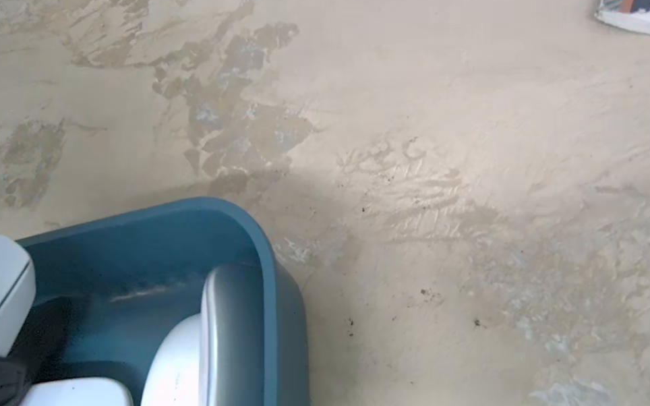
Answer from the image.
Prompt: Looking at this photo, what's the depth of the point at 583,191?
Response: 224 mm

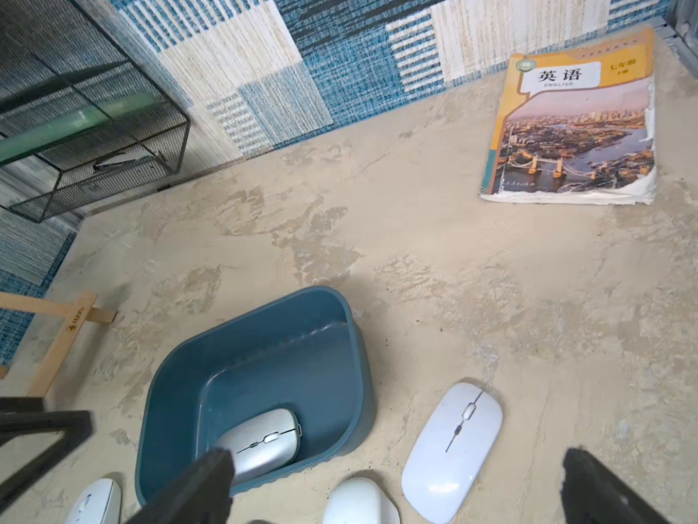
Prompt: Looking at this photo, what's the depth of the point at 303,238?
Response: 537 mm

